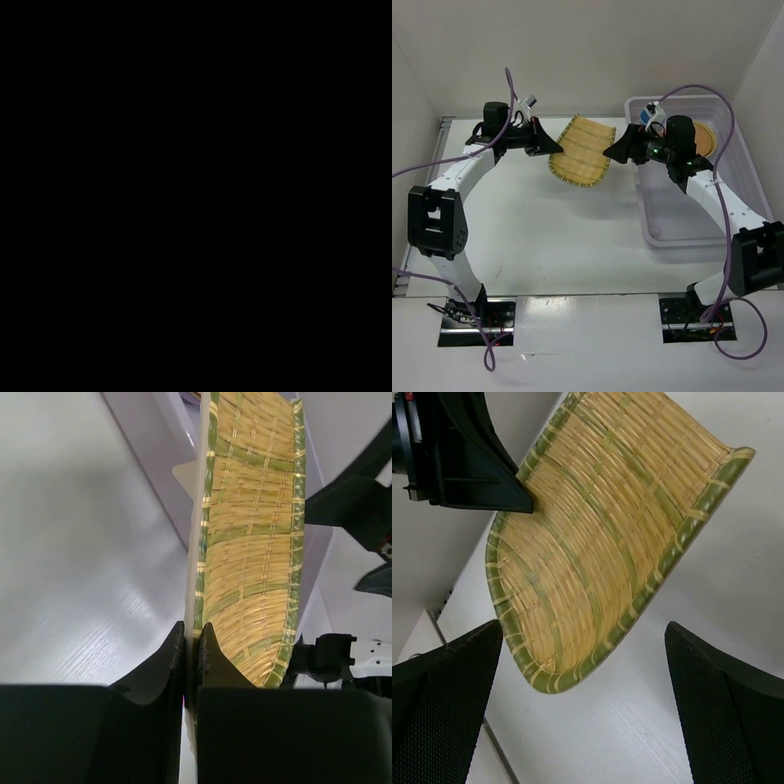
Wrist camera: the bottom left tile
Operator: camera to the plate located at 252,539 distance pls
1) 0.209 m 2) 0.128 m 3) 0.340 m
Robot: 1
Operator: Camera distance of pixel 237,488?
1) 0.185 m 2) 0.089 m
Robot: 1
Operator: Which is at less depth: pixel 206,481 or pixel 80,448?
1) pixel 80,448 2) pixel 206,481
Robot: 2
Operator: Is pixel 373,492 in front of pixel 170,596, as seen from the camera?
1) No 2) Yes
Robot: 2
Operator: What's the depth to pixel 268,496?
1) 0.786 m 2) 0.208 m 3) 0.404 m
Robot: 2
